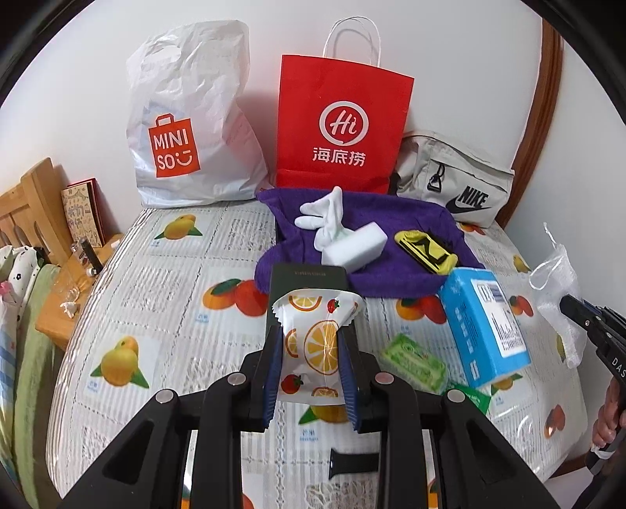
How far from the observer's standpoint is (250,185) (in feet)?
1.33

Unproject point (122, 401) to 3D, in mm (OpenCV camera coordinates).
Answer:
(-198, 137, 169)

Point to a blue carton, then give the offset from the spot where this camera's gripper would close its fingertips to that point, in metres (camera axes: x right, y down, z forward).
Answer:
(485, 321), offset (0.211, 0.024, 0.096)

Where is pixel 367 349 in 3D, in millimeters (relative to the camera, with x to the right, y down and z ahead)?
(67, 88, 259)

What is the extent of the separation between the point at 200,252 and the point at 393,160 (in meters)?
0.38

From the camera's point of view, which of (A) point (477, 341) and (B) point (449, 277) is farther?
(B) point (449, 277)

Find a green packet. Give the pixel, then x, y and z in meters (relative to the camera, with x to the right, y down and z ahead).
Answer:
(415, 364), at (0.103, 0.090, 0.206)

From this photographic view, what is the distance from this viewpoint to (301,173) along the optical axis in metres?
0.43

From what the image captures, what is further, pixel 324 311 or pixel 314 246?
pixel 314 246

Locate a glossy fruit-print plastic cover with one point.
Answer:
(164,313)

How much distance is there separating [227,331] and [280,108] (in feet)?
1.17

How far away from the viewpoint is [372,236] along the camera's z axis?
0.28 meters

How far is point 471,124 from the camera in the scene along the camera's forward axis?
439 millimetres

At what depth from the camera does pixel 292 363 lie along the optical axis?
11.6cm

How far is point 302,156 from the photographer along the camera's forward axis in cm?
40.6

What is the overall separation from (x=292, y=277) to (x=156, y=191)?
1.083ft

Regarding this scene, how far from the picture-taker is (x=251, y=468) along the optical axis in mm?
157

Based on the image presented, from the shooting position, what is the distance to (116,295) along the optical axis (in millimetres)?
256

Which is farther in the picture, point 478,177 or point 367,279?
point 478,177

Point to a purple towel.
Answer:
(391,270)

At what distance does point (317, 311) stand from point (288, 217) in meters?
0.29
